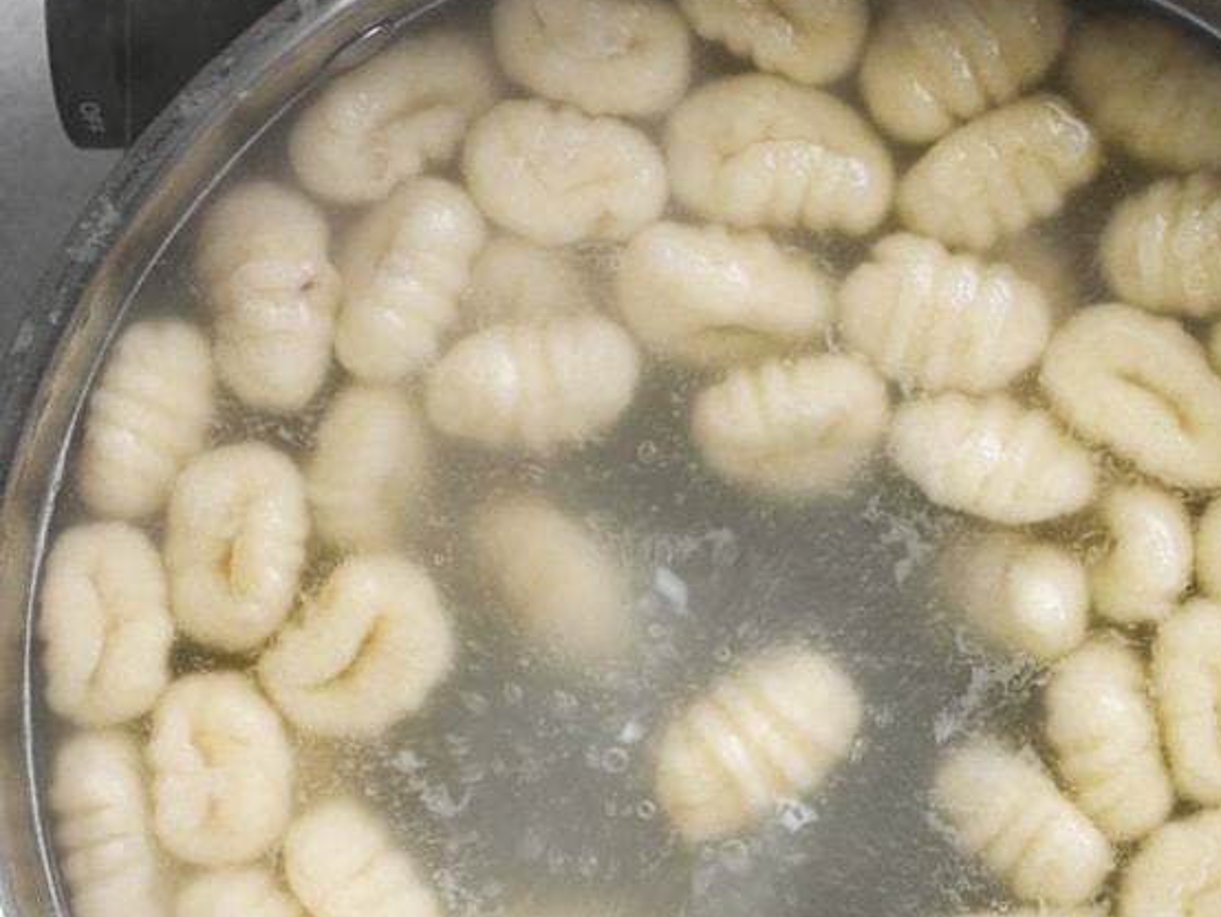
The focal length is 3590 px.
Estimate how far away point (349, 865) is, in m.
0.56
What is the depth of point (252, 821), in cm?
56.2
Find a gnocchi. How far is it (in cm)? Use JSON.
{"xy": [1215, 241], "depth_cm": 56.3}
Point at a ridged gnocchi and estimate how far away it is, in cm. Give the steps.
Location: (776, 159)
Endpoints: (666, 133), (893, 186)
Span in pixels = √((893 - 666)² + (186 - 133)²) = 233 px
True span ≈ 3.7 cm
Depth = focal length · true span / span in pixels = 3590 · 3.7 / 233 = 57.0 cm
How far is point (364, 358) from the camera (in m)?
0.56
